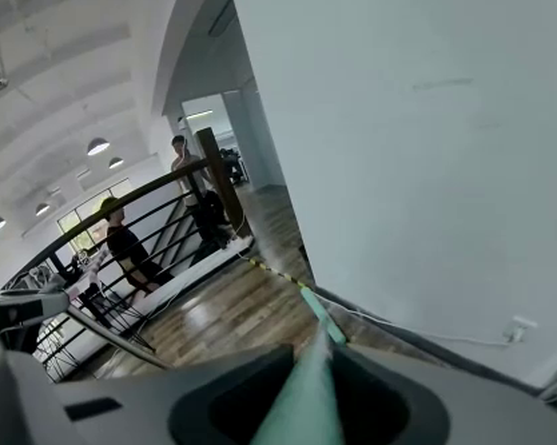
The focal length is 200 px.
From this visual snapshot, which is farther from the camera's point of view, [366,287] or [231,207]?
[231,207]

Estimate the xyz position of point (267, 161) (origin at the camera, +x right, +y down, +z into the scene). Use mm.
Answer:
(-259, -1389, 4563)

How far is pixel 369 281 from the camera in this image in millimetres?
815

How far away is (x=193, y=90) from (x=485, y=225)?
4484 mm

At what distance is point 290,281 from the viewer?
59.15 inches

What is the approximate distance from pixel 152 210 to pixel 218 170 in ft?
2.35

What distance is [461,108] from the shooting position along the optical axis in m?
0.30

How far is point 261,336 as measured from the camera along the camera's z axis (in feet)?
3.69

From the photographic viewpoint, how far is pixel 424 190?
1.514 ft

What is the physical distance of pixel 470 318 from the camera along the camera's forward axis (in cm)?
44.4

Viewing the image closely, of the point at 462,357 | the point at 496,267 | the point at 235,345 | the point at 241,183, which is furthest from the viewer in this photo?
the point at 241,183

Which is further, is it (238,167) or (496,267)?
(238,167)

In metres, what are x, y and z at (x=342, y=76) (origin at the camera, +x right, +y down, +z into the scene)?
(0.170, -0.433, 0.512)

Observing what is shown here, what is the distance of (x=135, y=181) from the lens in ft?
13.27

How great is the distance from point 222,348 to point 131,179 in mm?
4348

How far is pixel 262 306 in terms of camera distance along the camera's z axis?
4.446 ft

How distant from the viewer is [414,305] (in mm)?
641

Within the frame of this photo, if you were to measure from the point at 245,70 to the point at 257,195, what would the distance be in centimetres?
250.9

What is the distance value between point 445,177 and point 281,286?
1304mm

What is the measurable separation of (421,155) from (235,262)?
6.194 feet

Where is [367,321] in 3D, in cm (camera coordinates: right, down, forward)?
(47.5, 53.7, 94.1)

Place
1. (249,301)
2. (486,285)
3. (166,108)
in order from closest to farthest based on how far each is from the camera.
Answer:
(486,285) < (249,301) < (166,108)
